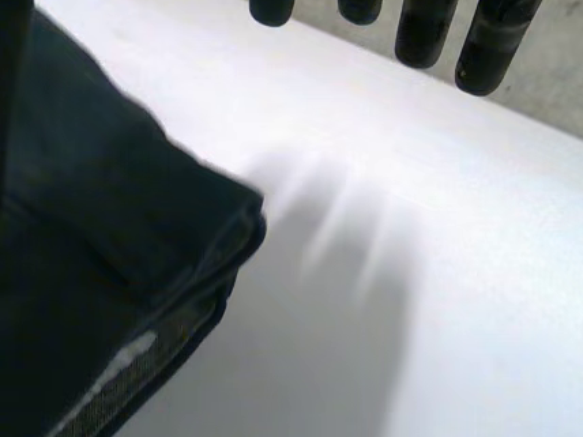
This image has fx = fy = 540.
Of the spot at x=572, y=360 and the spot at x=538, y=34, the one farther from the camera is the spot at x=538, y=34.
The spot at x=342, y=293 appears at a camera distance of 21.0 centimetres.
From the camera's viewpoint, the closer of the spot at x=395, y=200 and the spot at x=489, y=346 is the spot at x=489, y=346.
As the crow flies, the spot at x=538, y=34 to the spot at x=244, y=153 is 38.7 centimetres.
